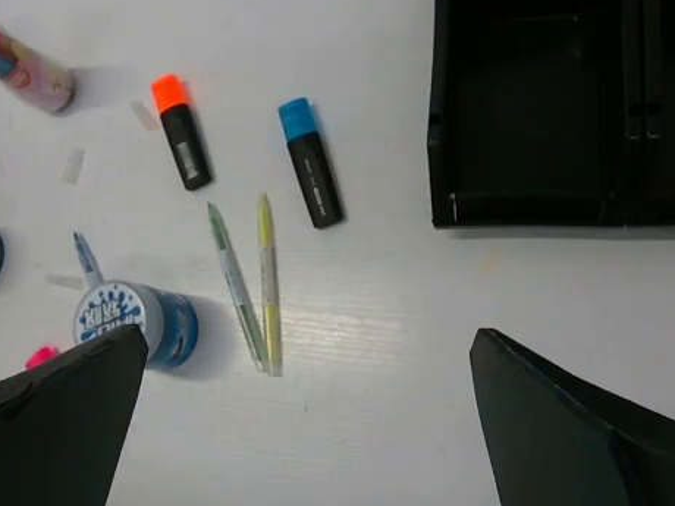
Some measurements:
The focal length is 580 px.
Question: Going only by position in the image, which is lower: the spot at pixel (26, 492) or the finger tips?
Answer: the spot at pixel (26, 492)

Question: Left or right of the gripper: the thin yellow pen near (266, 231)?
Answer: left

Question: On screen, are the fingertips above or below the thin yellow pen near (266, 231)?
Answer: below

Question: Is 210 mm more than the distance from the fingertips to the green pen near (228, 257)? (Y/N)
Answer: N

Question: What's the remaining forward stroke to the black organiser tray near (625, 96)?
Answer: 20.1 cm

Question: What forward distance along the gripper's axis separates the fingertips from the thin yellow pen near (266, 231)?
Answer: 23.5 cm

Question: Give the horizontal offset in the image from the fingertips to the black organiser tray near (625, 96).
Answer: right: 17.3 cm

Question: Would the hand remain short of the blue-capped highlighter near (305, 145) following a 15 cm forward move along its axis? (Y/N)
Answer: Y

